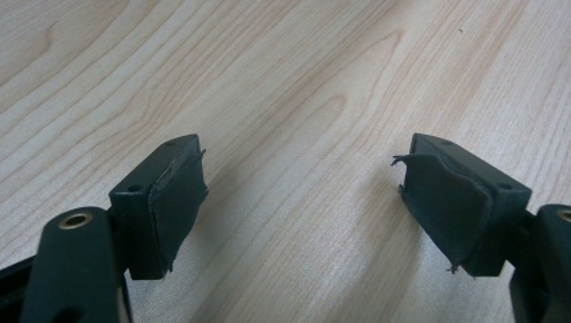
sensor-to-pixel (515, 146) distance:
115 mm.
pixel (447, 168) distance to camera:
75 mm.
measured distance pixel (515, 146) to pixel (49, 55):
203 mm.
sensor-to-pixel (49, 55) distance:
130 mm.
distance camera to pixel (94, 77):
126 mm.
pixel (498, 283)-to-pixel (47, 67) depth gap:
34 mm.
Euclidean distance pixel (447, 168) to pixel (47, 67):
162 mm.
